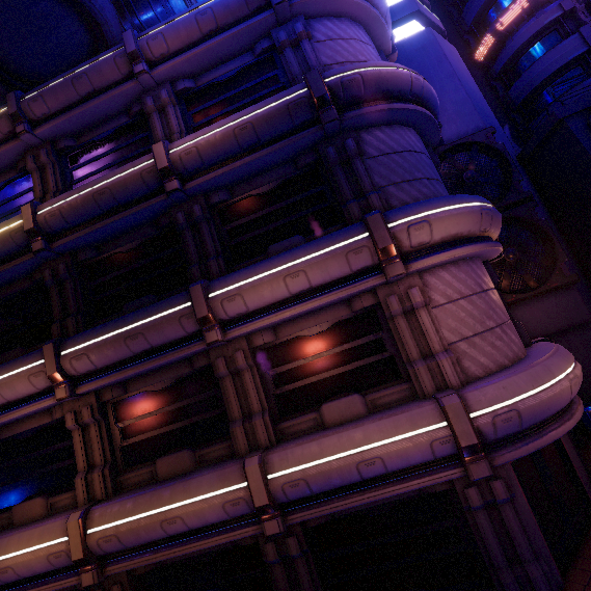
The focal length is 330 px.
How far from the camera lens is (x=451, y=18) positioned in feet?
85.6

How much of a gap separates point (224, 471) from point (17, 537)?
625 cm

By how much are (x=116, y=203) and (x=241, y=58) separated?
656 cm

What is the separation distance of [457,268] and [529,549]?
6.57 m

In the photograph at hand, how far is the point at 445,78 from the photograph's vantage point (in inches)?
709

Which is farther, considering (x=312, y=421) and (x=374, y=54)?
(x=374, y=54)

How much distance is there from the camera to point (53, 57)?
12.7 m

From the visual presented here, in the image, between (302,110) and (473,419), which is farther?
(302,110)

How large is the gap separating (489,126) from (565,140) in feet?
12.4

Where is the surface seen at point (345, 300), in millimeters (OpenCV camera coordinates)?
(1393, 141, 9344)

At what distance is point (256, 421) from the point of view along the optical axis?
888cm

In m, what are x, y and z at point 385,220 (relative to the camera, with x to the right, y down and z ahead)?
(2.28, -1.89, 8.35)

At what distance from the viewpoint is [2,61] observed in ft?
39.3

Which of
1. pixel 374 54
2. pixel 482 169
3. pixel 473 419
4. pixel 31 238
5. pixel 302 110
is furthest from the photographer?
pixel 482 169

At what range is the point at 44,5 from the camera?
11.3 meters

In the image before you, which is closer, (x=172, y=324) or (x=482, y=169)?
(x=172, y=324)

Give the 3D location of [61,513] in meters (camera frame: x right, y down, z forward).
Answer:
(-6.67, 6.21, 9.63)

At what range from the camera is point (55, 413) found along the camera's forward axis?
10.4 m

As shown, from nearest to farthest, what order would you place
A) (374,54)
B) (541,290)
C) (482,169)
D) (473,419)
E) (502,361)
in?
(473,419) → (502,361) → (374,54) → (541,290) → (482,169)

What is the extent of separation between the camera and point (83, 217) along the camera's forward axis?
34.4 ft

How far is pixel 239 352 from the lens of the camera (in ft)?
30.3

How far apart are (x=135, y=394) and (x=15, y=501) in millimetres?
5248

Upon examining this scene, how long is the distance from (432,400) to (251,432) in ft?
15.3
